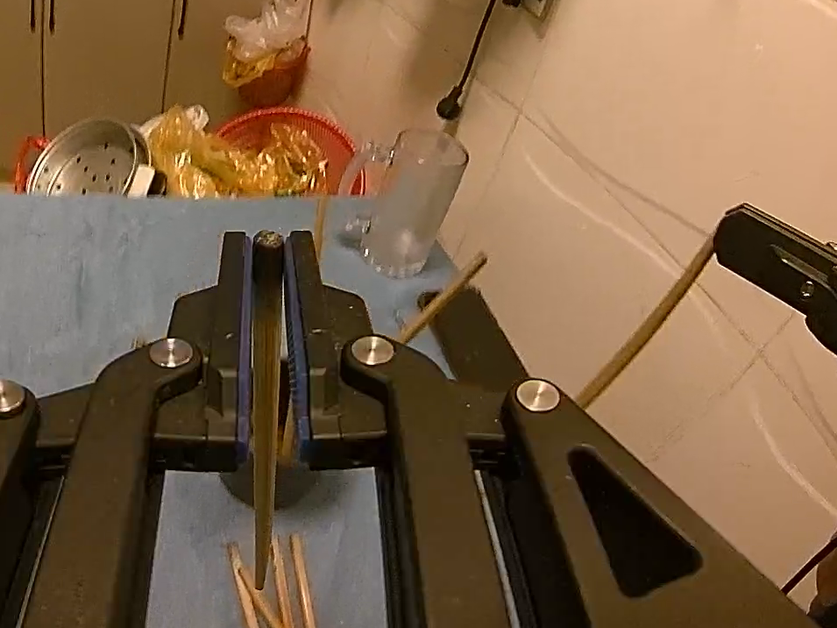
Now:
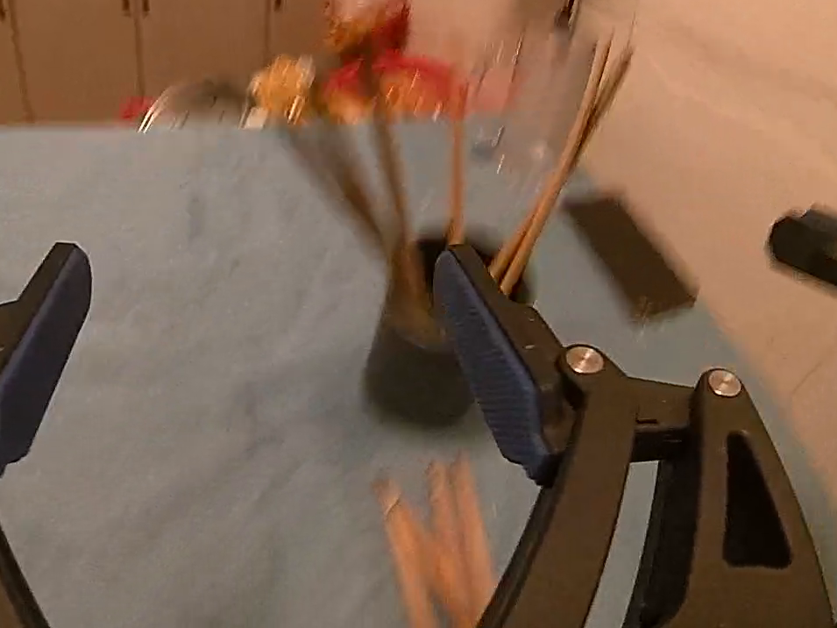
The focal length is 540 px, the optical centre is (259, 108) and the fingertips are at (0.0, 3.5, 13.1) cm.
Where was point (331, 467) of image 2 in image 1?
[189, 533]
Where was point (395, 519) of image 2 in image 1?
[240, 577]
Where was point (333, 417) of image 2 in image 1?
[193, 493]
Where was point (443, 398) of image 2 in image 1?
[286, 488]
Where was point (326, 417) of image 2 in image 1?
[187, 492]
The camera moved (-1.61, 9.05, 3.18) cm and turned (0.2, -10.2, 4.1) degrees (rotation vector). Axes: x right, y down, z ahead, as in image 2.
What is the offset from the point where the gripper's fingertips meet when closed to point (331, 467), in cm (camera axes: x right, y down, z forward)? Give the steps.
In image 1: (189, 533)
Lens distortion: too large to triangulate
Depth by eye ≈ 25.2 cm
Right of the camera ≈ 4.1 cm
Down from the camera ≈ 20.1 cm
From the fingertips = (right, down, depth) - fingertips = (4.1, 20.1, 25.2) - (0.0, 3.5, 13.1) = (4.1, 16.6, 12.1) cm
Is that point where the fingertips would close? no
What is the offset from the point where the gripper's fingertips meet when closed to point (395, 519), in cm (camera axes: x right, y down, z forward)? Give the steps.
In image 1: (240, 577)
Lens distortion: too large to triangulate
Depth by eye ≈ 21.8 cm
Right of the camera ≈ 7.3 cm
Down from the camera ≈ 21.8 cm
From the fingertips = (right, down, depth) - fingertips = (7.3, 21.8, 21.8) - (0.0, 3.5, 13.1) = (7.3, 18.3, 8.7) cm
Is that point where the fingertips would close? no
